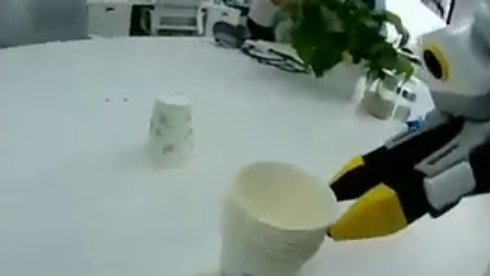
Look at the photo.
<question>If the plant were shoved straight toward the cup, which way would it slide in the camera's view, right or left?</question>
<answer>Left.</answer>
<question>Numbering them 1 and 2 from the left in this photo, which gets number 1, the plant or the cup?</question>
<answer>The cup.</answer>
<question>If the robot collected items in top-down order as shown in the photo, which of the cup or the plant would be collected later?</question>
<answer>The cup.</answer>
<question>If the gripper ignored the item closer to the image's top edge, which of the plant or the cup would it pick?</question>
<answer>The cup.</answer>
